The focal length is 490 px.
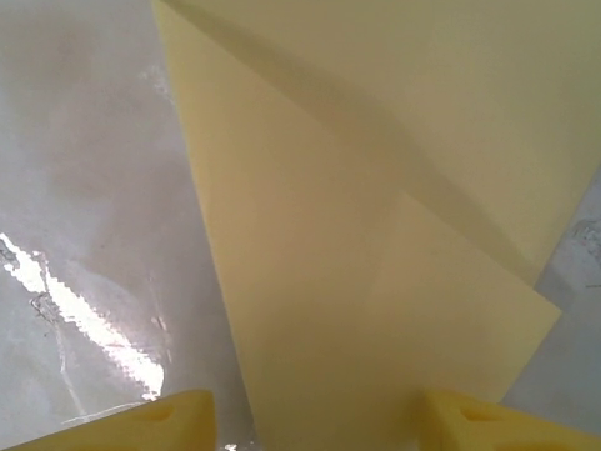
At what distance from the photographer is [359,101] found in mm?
105

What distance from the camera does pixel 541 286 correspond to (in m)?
0.11

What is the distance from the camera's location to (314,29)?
0.341ft

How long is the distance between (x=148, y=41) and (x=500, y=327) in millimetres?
99

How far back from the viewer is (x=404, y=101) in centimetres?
10.6

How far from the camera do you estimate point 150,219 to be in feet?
0.36

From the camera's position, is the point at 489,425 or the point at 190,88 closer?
the point at 489,425

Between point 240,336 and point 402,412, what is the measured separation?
39 millimetres

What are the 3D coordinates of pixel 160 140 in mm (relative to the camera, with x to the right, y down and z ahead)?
(-30, -18, 107)

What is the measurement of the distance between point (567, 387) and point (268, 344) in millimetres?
70

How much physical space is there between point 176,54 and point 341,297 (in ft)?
0.20

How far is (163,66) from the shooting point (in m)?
0.10

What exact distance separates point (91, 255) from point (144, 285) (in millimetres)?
13

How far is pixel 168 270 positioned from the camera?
0.11 meters

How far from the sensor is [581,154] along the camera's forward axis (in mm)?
108

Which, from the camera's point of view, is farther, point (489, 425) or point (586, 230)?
point (586, 230)

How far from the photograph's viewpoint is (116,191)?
0.354 ft

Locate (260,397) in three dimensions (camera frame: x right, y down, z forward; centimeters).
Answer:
(-0.9, 3.7, 10.6)

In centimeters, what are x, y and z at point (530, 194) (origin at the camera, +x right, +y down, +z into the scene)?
(5.2, -0.7, 10.8)

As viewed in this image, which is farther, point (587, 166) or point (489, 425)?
point (587, 166)

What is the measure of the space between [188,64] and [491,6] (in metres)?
0.07
